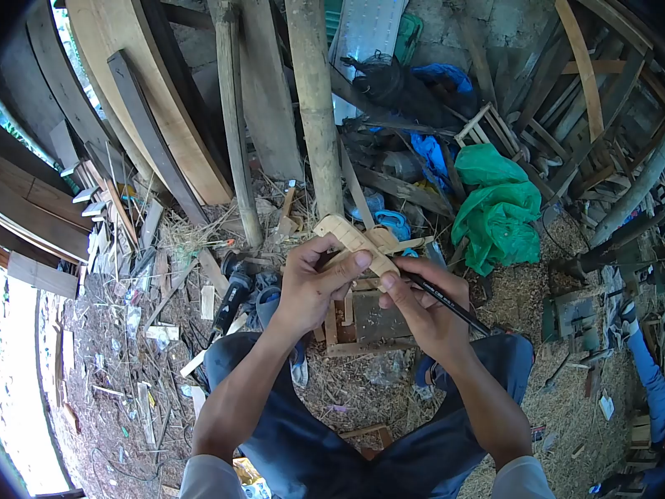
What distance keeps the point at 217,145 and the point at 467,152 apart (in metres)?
0.932

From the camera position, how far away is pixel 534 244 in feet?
2.125

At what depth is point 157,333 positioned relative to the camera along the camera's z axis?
0.825 meters

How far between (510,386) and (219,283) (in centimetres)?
88.1

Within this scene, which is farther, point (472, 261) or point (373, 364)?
point (373, 364)

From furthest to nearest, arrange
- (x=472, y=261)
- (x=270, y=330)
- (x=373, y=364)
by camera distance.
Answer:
(x=373, y=364) > (x=472, y=261) > (x=270, y=330)

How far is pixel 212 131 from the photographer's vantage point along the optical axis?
2.828 feet

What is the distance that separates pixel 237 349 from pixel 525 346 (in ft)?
1.429

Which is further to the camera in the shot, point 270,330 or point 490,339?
point 490,339

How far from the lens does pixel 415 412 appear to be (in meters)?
0.678

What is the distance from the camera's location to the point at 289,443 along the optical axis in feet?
1.031

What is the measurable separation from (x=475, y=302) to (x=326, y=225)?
73.6 cm

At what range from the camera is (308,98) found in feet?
1.707

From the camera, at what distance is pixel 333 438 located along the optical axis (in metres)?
0.385

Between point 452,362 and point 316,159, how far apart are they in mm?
589

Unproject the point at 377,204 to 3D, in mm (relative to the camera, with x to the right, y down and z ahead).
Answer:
(148, -150, 836)

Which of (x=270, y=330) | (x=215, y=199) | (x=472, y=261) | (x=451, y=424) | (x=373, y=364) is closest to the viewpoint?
(x=270, y=330)

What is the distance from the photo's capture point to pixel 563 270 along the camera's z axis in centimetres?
63.6

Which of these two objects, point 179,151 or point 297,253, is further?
point 179,151

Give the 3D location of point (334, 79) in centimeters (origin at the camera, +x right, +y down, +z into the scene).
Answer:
(0.2, -59.4, 75.1)

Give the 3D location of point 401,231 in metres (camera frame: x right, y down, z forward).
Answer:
(0.221, -0.058, 0.804)

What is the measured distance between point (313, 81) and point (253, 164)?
1.887 feet

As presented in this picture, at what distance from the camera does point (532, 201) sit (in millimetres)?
619
